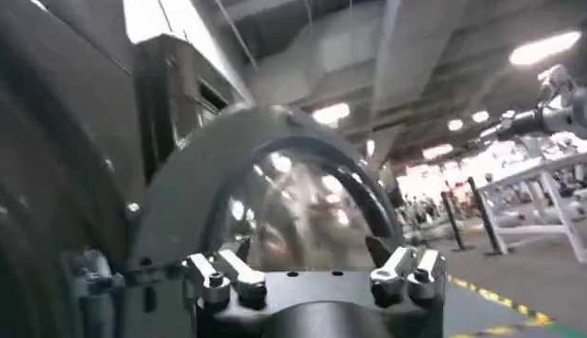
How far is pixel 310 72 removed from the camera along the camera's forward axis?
5.695 metres

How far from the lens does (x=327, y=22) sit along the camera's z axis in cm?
514.2

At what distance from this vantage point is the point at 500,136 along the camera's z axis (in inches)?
30.97

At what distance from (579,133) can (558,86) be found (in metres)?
0.102

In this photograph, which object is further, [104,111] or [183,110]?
[183,110]

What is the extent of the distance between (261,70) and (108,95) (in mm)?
5536

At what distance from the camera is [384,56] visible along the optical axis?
525.0cm

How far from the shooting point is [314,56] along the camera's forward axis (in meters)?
5.578

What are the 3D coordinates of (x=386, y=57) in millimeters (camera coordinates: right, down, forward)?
(1571, -1881, 5255)

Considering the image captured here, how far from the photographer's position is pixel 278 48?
5663 mm

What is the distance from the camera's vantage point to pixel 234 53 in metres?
5.315

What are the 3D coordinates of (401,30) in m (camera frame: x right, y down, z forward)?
(1.602, -2.056, 4.602)

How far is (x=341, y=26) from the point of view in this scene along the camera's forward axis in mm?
5224

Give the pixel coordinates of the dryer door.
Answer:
(194, 184)

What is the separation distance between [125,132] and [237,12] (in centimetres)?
443.3

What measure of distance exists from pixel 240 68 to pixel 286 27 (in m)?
1.081
